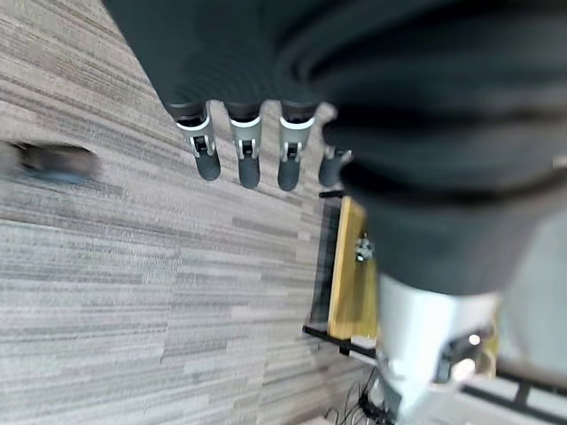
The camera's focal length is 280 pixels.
### Camera distance of the point at x=518, y=191 in cm?
About 5.1 cm.

### Report the depth value at the point at x=512, y=373. Give it in cm.
About 76.6 cm.

### Tell me by how much the point at x=254, y=340 is farther from the camera than the point at x=63, y=251. Give it in cm.
About 33.6 cm.

### Any idea how far the point at x=395, y=220 is from the point at x=254, y=340 in cm?
About 86.6 cm.

### What is the direct line distance between the point at x=62, y=235 and the point at x=512, y=373 in cm?
About 114.6 cm.

### In this image, which is closer: the point at x=62, y=235 or the point at x=395, y=220?
The point at x=395, y=220.

